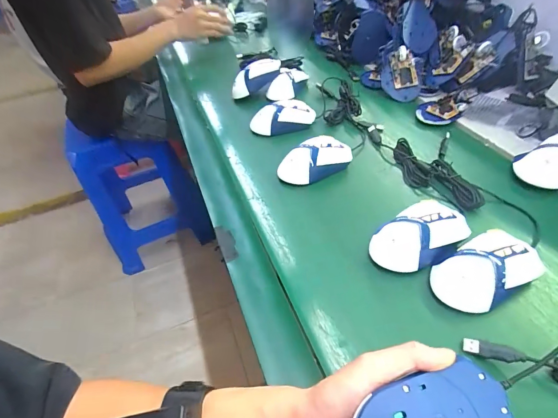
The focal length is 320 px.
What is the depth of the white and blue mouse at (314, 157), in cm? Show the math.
Edge pixels: (278, 177), (347, 145)
Real span ≈ 12.2 cm
Apparent span = √((347 - 278)² + (177 - 145)²) = 76 px
Distance = focal length × real span / apparent span = 320 × 12.2 / 76 = 51.4 cm
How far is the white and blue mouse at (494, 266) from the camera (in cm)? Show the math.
Edge pixels: (440, 301), (527, 242)
Real span ≈ 11.3 cm
Apparent span = √((527 - 440)² + (301 - 242)²) = 105 px
Distance = focal length × real span / apparent span = 320 × 11.3 / 105 = 34.4 cm
